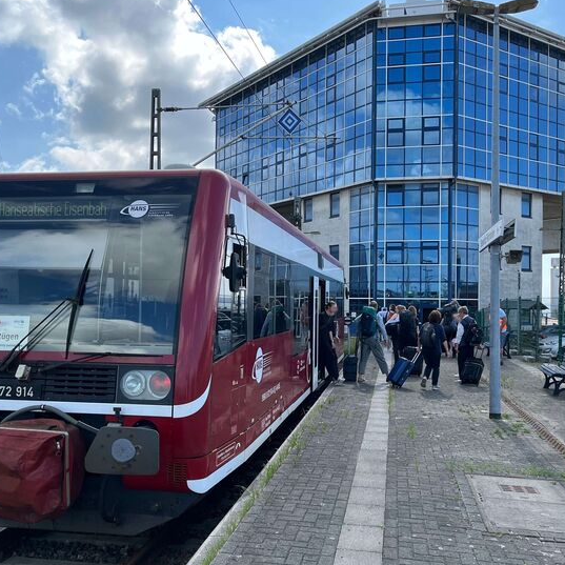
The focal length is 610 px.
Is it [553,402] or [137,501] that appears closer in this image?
[137,501]

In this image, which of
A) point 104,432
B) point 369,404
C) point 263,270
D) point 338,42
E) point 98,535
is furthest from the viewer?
point 338,42

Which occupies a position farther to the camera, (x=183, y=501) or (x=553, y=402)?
(x=553, y=402)

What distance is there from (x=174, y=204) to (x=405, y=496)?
130 inches

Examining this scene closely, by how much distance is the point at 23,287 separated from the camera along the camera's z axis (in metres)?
5.02

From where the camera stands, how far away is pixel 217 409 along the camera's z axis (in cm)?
493

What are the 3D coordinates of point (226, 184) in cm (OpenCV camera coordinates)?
(-48, -84, 522)

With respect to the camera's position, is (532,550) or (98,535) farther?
(98,535)

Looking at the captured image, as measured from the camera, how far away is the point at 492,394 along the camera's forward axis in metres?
9.31

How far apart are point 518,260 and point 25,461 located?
7.60m

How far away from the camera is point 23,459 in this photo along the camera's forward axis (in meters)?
4.15

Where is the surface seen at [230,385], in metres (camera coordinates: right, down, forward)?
(-0.45, 0.90, 5.34)

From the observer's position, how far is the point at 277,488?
567 cm

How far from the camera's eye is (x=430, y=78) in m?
39.6

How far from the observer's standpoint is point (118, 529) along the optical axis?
456 centimetres

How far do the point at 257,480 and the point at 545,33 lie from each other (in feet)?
151

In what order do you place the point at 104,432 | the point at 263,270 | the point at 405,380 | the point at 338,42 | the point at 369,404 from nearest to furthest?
the point at 104,432 < the point at 263,270 < the point at 369,404 < the point at 405,380 < the point at 338,42

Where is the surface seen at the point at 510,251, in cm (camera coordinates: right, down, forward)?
(339, -45, 908)

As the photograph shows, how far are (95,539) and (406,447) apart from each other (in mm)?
3827

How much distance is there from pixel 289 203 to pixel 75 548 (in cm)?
4359

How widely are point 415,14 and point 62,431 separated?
40653mm

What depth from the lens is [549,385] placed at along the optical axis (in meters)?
12.7

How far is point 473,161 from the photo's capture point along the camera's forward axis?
40.3m
